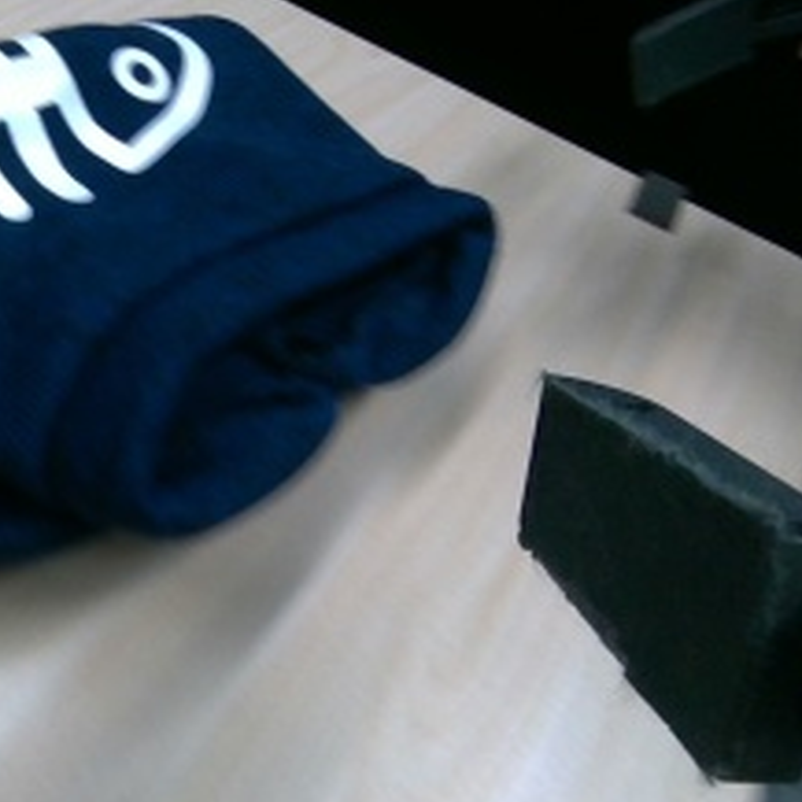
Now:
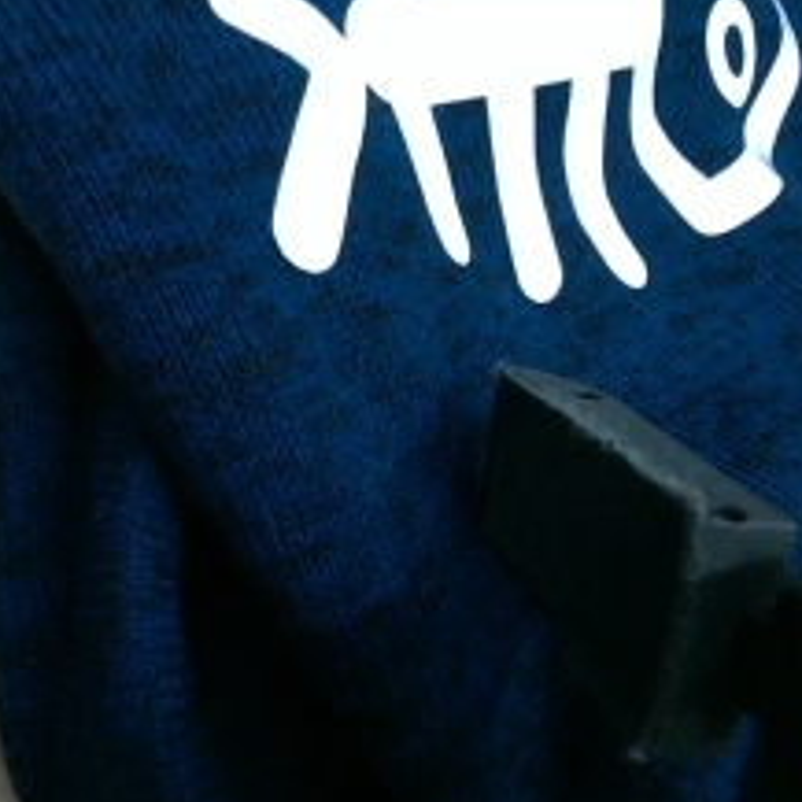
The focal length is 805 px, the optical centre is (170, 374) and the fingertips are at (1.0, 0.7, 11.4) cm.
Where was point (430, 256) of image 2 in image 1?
out of view
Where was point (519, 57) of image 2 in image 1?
out of view
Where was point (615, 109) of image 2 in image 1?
[51, 124]
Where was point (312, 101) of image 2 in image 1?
out of view
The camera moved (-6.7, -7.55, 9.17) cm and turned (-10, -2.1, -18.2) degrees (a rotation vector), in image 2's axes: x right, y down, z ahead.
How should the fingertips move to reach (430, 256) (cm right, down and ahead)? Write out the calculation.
Same point in image 1: out of view, so can't triangulate
Depth ≈ 9.1 cm
Right of the camera = (x − centre x) × depth ÷ focal length = (430 − 170) × 9.1 ÷ 805 = 2.9 cm
Down from the camera = (y − centre y) × depth ÷ focal length = (256 − 374) × 9.1 ÷ 805 = -1.3 cm
From the fingertips = (right, down, depth) − fingertips = (2.9, -1.3, 9.1) − (1.0, 0.7, 11.4) = (1.9, -2.0, -2.3) cm
Would the fingertips close on that exact spot? no
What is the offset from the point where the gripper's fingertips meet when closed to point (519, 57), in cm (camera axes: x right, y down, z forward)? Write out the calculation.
Same point in image 1: out of view, so can't triangulate
Depth ≈ 11.6 cm
Right of the camera = (x − centre x) × depth ÷ focal length = (519 − 170) × 11.6 ÷ 805 = 5.0 cm
Down from the camera = (y − centre y) × depth ÷ focal length = (57 − 374) × 11.6 ÷ 805 = -4.6 cm
From the fingertips = (right, down, depth) − fingertips = (5.0, -4.6, 11.6) − (1.0, 0.7, 11.4) = (4.0, -5.3, 0.2) cm
Would the fingertips close on that exact spot? no
